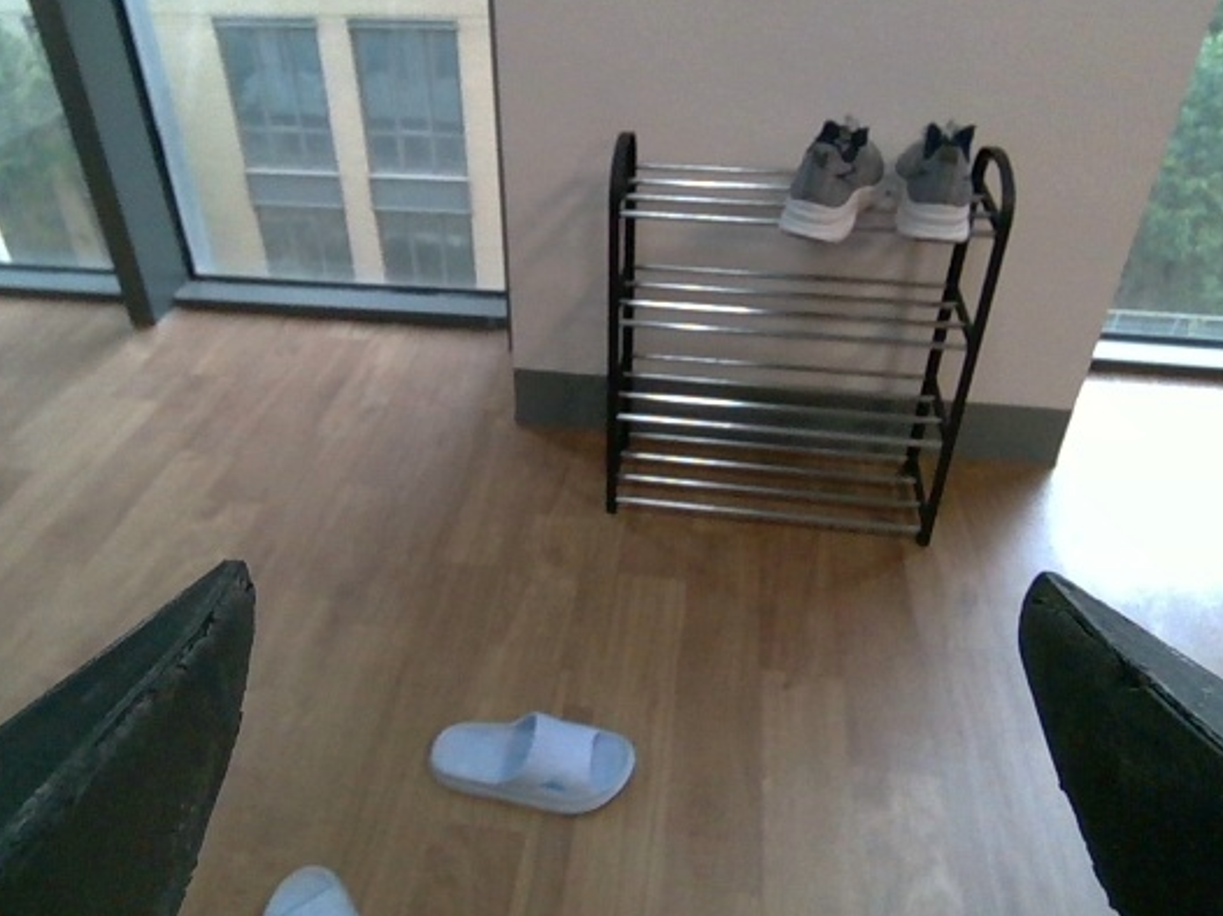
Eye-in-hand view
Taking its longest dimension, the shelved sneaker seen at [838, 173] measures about 139 mm.
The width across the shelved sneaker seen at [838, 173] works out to 98 mm.
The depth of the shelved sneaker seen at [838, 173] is 1071 mm.
